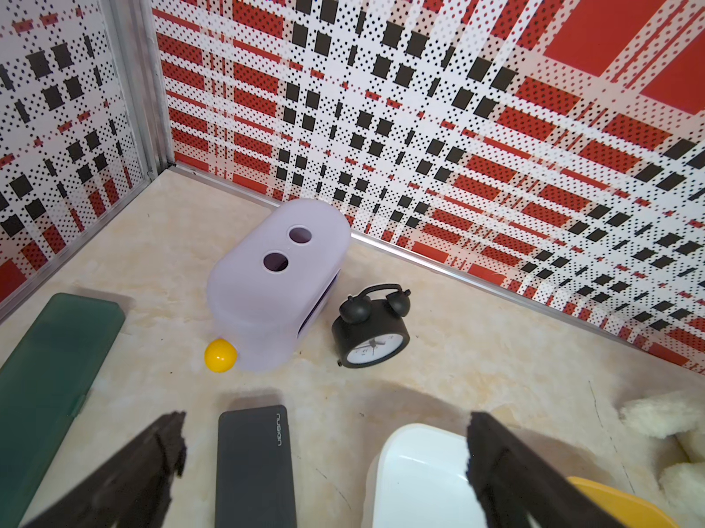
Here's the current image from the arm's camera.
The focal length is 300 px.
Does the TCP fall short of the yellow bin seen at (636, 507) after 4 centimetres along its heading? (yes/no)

Yes.

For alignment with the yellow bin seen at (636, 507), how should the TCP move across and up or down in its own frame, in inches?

Right: 12.6 inches; down: 10.1 inches.

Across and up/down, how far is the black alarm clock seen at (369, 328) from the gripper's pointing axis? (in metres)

Right: 0.051 metres; down: 0.121 metres.

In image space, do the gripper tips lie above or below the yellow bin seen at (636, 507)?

Above.

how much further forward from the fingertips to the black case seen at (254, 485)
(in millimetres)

Roughly 91 millimetres.

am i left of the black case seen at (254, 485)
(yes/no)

No.

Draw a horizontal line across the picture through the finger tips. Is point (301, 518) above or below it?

Below.

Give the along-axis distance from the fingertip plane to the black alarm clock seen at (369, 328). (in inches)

Roughly 7.7 inches.

